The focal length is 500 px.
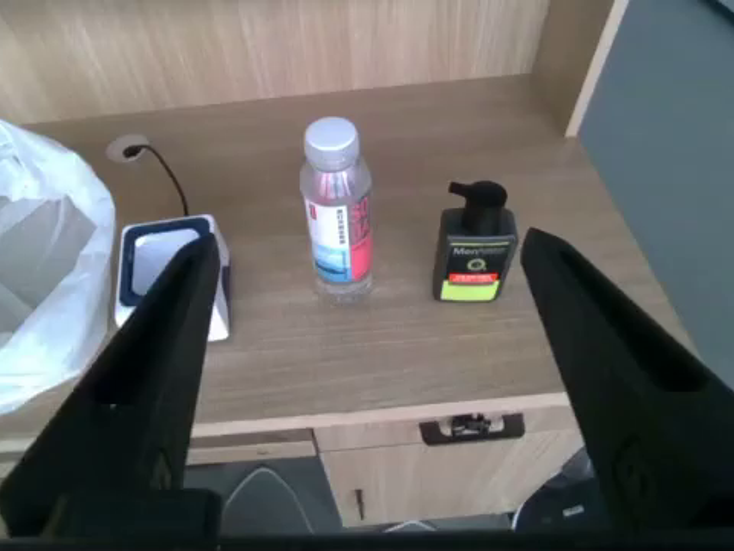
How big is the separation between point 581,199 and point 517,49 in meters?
0.250

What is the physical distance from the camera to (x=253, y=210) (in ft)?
1.927

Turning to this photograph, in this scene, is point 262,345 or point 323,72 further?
point 323,72

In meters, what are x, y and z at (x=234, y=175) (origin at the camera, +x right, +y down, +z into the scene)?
(-0.168, -0.127, 0.622)

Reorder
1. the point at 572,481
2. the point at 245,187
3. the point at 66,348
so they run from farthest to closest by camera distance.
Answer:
the point at 572,481
the point at 245,187
the point at 66,348

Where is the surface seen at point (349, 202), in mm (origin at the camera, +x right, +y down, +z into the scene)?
(-14, -57, 388)

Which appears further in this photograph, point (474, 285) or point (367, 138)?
point (367, 138)

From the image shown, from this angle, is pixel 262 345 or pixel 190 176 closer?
pixel 262 345

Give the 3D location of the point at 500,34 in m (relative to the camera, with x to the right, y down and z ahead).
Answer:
(0.179, -0.324, 0.683)

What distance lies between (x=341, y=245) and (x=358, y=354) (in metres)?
0.120

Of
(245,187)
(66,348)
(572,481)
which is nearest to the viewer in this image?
(66,348)

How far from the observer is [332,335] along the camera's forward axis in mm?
495

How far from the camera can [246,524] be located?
1.047m

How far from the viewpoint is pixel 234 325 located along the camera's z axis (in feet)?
1.634

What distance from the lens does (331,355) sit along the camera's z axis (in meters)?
0.483

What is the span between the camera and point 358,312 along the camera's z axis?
0.511 m

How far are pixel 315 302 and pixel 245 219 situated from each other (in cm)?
14.3

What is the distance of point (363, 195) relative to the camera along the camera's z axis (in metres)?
0.394

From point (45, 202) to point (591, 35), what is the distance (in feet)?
2.194

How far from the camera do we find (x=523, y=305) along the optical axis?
51.7 cm

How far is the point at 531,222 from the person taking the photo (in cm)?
58.0

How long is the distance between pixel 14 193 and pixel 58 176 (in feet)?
0.312

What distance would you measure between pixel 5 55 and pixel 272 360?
0.547m
